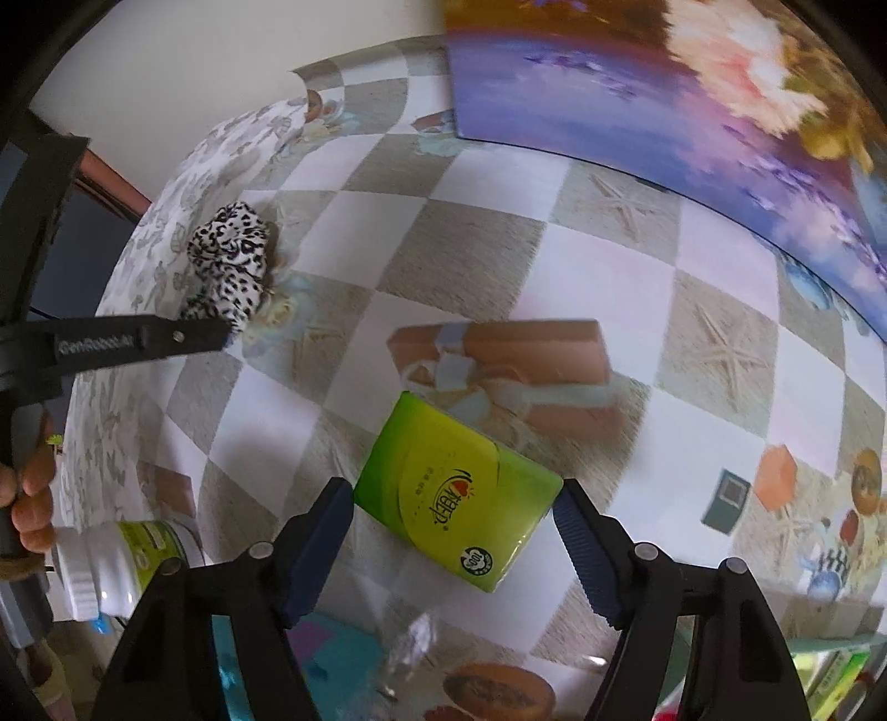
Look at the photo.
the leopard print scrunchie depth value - 16 centimetres
